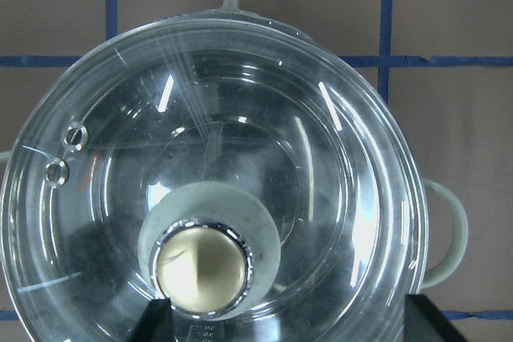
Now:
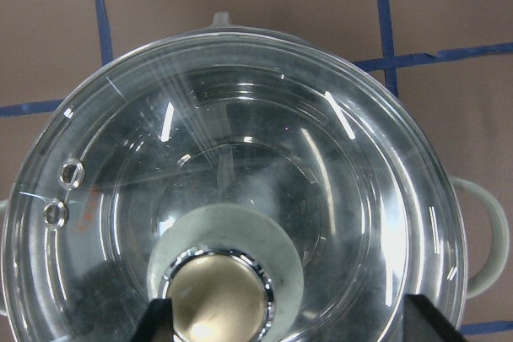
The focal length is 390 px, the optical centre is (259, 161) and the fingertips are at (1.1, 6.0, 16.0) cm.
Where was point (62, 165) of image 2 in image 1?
[67, 126]
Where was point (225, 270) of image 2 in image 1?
[212, 242]
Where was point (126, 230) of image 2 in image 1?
[115, 191]
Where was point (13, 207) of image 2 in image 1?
[14, 161]
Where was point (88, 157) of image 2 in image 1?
[88, 120]
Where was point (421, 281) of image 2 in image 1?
[384, 268]
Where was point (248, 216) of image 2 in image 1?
[237, 195]
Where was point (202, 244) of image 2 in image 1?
[193, 217]
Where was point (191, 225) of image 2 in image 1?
[185, 197]
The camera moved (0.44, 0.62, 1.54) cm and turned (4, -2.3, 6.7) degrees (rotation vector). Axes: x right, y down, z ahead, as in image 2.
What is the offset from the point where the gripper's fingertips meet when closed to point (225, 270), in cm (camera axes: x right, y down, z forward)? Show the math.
Same point in image 1: (212, 242)
Lens distortion: small
Corrected for the turn = (212, 242) rotated by (-4, 2.3, -6.7) degrees = (239, 275)
Shift in x = 239 − 225 = 14 px
Pixels from centre = 239 − 259 = -20 px
Depth = (focal length × move right − pixels from centre × move ahead) / shift = (390 × 0.44 − (-20) × 1.54) / 14 = (171.6 − (-30.8)) / 14 = 202.4 / 14 = 14.5 cm
Right of the camera = (x − centre x) × depth / focal length = (225 − 259) × 14.5 / 390 = -1.3 cm
Down from the camera = (y − centre y) × depth / focal length = (270 − 161) × 14.5 / 390 = 4.1 cm
Offset = (right, down, depth) − fingertips = (-1.3, 4.1, 14.5) − (1.1, 6.0, 16.0) = (-2.4, -1.9, -1.5) cm
Between the fingers? no
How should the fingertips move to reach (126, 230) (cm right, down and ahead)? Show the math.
Same point in image 1: (115, 191)
Lens distortion: small, but there's too little parallax to triangulate reliably
Estimated depth ≈ 23.3 cm
Right of the camera = (x − centre x) × depth / focal length = (126 − 259) × 23.3 / 390 = -7.9 cm
Down from the camera = (y − centre y) × depth / focal length = (230 − 161) × 23.3 / 390 = 4.1 cm
Offset = (right, down, depth) − fingertips = (-7.9, 4.1, 23.3) − (1.1, 6.0, 16.0) = (-9.0, -1.9, 7.3) cm
Between the fingers? no
